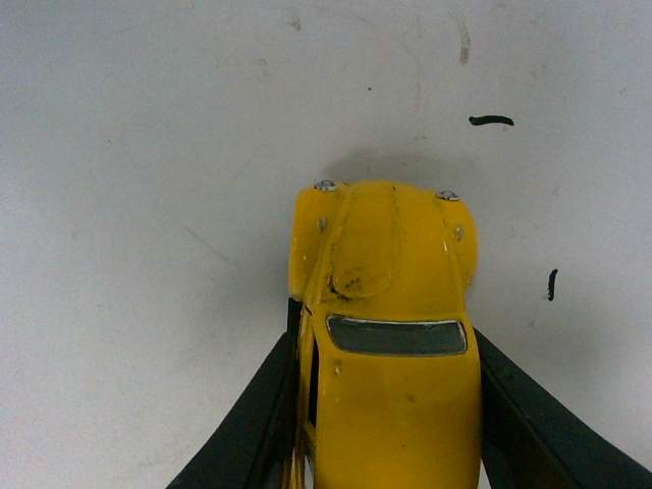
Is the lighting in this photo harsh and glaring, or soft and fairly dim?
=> Soft and fairly dim
Which has more distance from the camera: the toy at <392, 336> or pixel <397, 23>? Reply in plain English.
=> My answer is pixel <397, 23>.
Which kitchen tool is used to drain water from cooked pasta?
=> A colander
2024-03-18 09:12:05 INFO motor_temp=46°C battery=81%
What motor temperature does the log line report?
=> The log line reports a motor temperature of 46°C.
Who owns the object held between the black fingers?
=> The photo can't tell.
Give the depth of pixel <609, 381> relative to the camera. Reply in plain English.
=> Somewhere near 126mm.
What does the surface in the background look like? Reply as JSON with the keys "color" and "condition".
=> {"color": "pale grey", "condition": "marked and scuffed"}
Kindly provide the distance between the toy at <392, 336> and pixel <167, 217>. Reply in plain English.
=> The distance is about 67mm.
